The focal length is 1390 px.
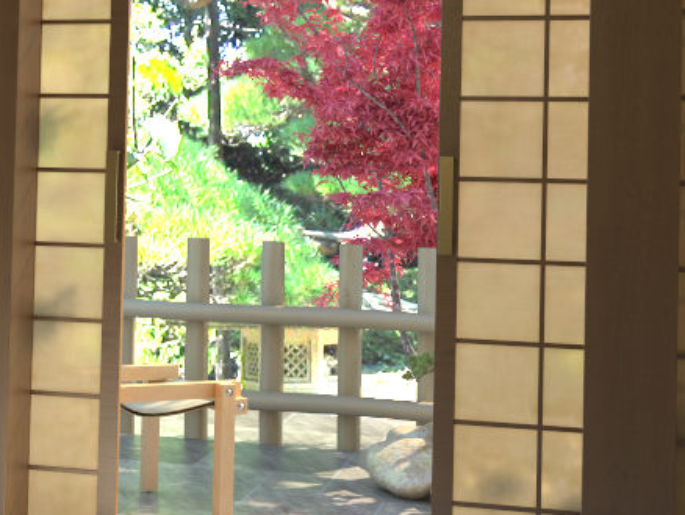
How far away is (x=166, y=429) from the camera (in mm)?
8017

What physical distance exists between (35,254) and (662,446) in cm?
207

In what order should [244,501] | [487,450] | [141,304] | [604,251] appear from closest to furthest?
[604,251]
[487,450]
[244,501]
[141,304]

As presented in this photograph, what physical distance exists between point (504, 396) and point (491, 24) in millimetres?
1146

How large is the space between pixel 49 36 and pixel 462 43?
138 cm

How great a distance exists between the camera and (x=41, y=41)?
4583mm

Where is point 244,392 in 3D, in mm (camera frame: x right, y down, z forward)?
(-499, 679, 7087)

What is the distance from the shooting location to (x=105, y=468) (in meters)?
4.59

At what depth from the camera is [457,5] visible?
171 inches

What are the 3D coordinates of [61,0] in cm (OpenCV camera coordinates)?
(-94, -86, 457)

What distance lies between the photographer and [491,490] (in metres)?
4.39

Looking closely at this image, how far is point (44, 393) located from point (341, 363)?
8.68ft

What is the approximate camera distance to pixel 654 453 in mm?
4110

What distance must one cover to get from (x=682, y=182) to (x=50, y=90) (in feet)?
6.68

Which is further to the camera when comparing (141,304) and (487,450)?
(141,304)

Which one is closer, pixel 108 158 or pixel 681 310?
pixel 681 310

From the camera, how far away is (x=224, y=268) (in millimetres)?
10586

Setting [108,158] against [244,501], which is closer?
[108,158]

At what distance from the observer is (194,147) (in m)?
10.5

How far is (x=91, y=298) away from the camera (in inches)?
181

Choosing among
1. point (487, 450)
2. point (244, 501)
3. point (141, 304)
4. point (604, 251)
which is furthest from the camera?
point (141, 304)

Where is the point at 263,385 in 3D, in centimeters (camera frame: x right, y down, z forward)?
(-41, 65, 716)

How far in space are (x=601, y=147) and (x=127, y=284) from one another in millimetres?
3700
